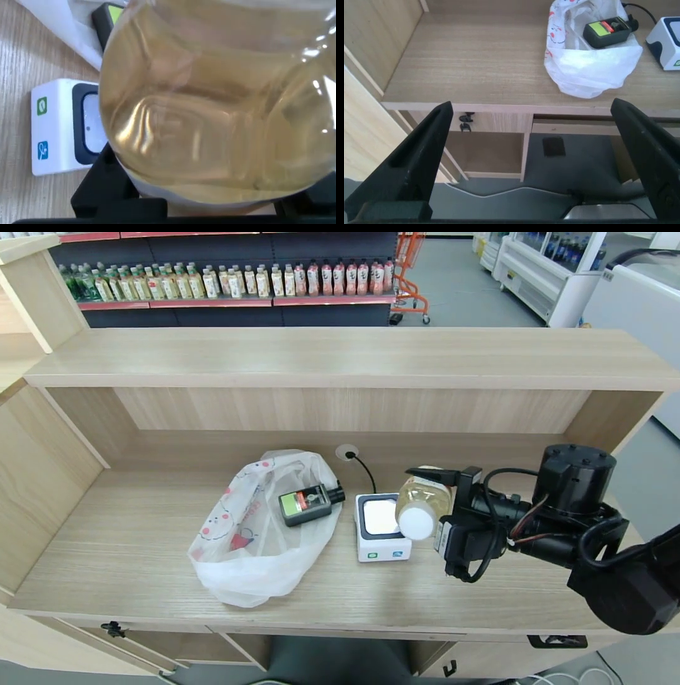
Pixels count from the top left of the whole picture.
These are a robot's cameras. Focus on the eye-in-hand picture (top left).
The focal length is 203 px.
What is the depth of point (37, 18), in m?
0.22
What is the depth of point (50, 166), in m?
0.19
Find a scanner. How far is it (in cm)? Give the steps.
Pixel: (63, 133)
Opposite edges: (65, 78), (70, 170)
Span in the image = sqrt((70 - 65)^2 + (170 - 78)^2) = 92 px
Actual span ≈ 8.9 cm
Distance from the camera = focal length * actual span / span in the image = 203 * 8.9 / 92 = 19.6 cm
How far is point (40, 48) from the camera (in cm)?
23.7
